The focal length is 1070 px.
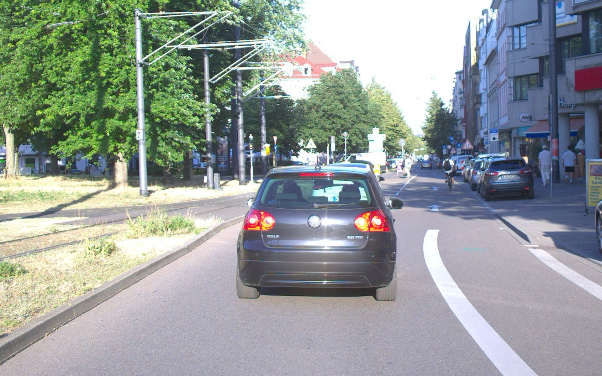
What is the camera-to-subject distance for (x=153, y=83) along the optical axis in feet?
139

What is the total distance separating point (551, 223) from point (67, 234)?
34.0ft

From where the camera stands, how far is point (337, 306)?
1112 cm

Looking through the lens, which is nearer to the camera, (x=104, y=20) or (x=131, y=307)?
(x=131, y=307)

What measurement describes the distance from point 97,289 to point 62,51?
34.4 metres

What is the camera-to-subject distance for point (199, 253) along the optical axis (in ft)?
55.5

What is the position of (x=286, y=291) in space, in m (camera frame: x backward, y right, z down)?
(-10.65, -0.13, 1.06)

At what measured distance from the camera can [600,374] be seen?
7.84 meters

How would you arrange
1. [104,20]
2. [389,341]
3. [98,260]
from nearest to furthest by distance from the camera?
1. [389,341]
2. [98,260]
3. [104,20]

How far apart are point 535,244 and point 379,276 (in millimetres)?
8918

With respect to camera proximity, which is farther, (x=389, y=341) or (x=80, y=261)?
(x=80, y=261)

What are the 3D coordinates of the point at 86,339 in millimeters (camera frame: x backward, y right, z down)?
(-9190, -1816, 1317)

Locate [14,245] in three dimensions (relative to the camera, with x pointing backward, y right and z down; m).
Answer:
(-19.03, -5.03, 1.08)

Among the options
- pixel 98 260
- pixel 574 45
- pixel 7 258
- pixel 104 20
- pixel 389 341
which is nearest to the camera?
pixel 389 341

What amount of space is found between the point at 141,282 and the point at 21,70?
32797 millimetres

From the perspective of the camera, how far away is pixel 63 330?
947cm

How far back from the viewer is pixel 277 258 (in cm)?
1067

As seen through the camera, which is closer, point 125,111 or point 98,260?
point 98,260

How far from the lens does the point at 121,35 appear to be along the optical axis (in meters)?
43.2

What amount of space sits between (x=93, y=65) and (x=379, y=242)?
110 ft

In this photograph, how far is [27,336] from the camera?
8.59 meters

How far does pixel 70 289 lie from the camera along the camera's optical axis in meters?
12.0

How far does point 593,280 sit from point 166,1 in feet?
115
